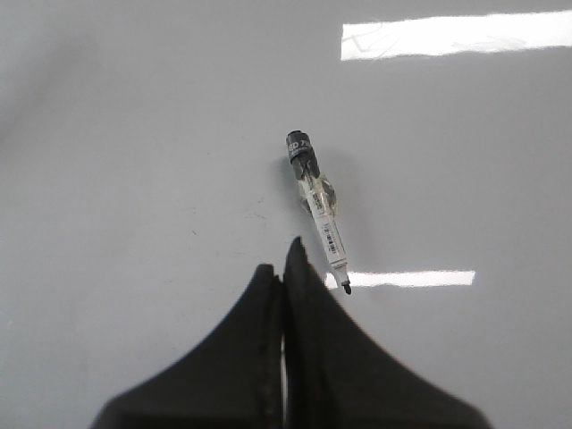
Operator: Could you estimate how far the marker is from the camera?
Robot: Roughly 34.9 cm.
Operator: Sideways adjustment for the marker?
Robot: Right by 2.8 cm.
